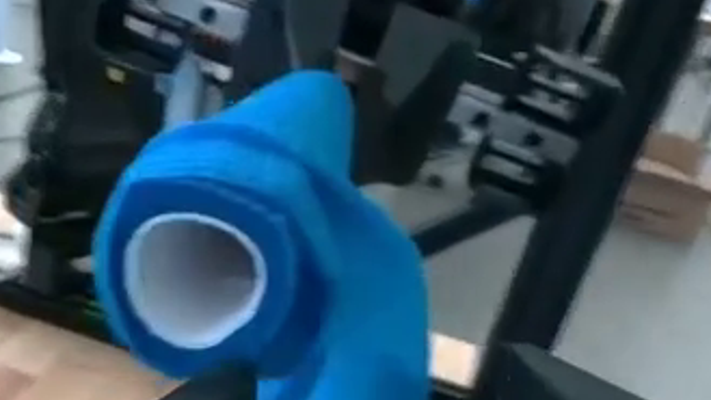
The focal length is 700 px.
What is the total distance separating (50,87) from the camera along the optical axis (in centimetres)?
50.0

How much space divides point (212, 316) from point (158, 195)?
0.071ft

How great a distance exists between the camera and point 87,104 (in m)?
0.499

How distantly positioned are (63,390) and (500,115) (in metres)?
0.385

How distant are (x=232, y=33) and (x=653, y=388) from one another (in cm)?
237.6

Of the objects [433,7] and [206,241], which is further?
[433,7]

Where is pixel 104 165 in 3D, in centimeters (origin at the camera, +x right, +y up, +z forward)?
(-18.5, 2.5, 50.8)

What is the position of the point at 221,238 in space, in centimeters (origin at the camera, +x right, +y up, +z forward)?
(-2.1, -0.6, 10.7)

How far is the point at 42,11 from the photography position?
485 mm

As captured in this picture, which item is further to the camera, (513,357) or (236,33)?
(236,33)

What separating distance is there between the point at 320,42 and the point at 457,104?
5.9 centimetres

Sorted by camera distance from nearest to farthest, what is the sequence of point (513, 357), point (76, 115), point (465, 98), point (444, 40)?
1. point (513, 357)
2. point (444, 40)
3. point (465, 98)
4. point (76, 115)

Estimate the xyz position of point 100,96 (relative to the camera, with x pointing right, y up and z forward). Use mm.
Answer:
(-185, 75, 501)

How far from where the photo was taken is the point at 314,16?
0.219 m

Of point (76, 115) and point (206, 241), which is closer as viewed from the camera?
point (206, 241)

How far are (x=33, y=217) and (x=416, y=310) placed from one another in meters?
0.456

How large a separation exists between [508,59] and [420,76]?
1.81 inches

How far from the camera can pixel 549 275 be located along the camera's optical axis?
1.489ft

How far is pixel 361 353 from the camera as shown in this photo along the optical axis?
0.122 meters

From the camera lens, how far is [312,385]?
11.8cm

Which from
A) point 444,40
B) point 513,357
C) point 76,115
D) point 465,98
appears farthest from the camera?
point 76,115

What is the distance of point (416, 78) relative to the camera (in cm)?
21.9

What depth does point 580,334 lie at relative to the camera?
250.9 cm
